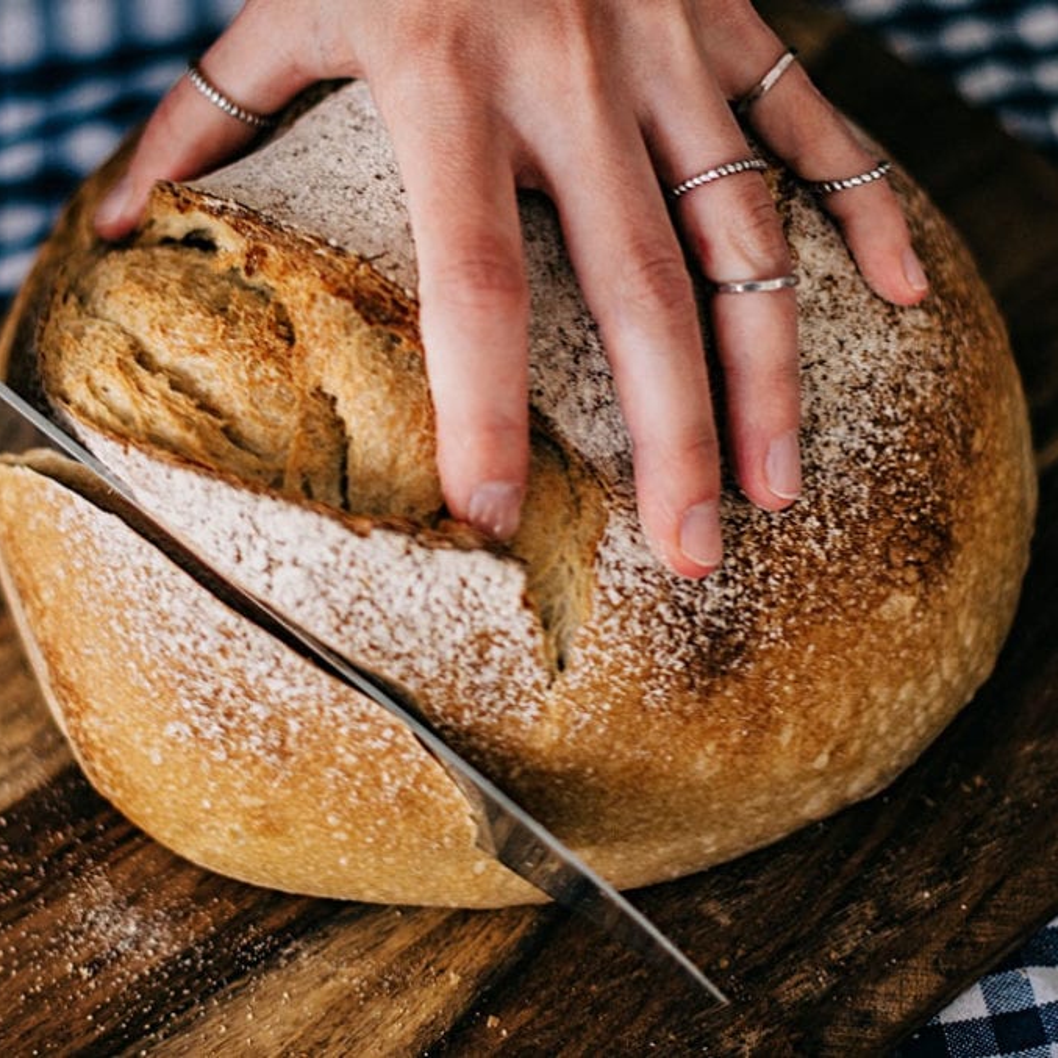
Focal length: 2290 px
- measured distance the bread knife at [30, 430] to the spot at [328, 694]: 8.0 cm
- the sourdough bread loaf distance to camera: 43.5 cm
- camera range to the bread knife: 45.3 cm
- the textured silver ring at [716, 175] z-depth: 44.7 cm
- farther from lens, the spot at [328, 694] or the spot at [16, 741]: the spot at [16, 741]
